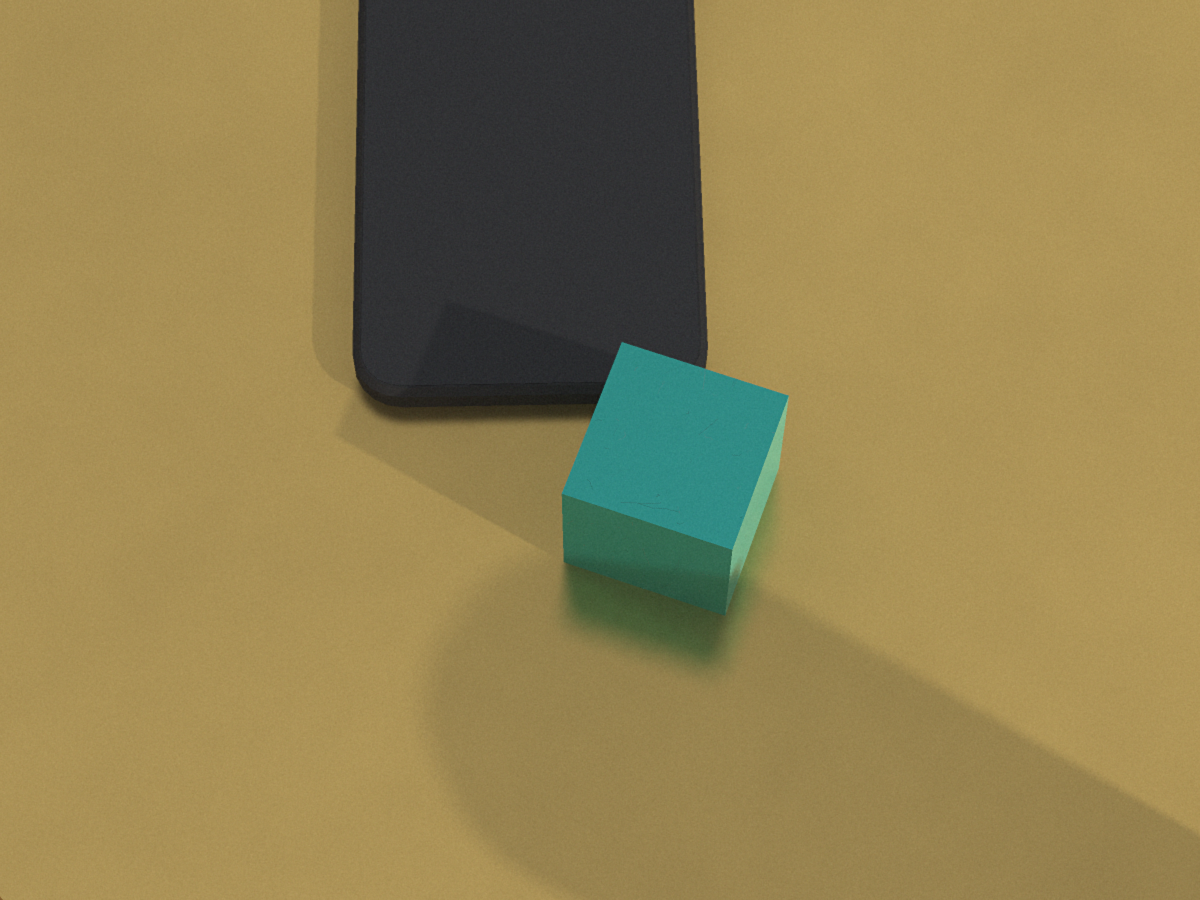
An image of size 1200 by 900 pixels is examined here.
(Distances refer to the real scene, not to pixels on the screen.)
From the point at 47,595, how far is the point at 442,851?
0.331 feet

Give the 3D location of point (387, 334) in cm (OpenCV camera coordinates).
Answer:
(-4.6, -2.5, 61.7)

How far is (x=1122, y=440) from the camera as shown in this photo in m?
0.616

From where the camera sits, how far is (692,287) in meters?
0.622

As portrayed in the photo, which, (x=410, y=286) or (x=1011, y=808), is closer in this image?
(x=1011, y=808)

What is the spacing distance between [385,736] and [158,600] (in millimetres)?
57

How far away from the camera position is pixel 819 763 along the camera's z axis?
23.04 inches

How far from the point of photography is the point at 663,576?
591 millimetres

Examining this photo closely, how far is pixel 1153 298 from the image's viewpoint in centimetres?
63.0

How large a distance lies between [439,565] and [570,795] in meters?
0.058

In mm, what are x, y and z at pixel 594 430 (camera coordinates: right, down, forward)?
(-1, -4, 577)

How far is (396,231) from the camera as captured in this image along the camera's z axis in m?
0.627

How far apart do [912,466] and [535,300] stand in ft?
0.292

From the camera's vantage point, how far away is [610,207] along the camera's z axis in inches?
24.80

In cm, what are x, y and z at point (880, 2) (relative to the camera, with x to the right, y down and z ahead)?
(6.5, -10.4, 66.2)

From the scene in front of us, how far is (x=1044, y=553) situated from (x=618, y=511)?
0.097 m

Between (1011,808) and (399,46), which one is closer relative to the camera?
(1011,808)

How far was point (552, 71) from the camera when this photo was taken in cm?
64.4

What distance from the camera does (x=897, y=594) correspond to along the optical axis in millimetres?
601

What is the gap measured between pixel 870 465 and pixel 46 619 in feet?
0.582

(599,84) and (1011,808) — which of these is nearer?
(1011,808)
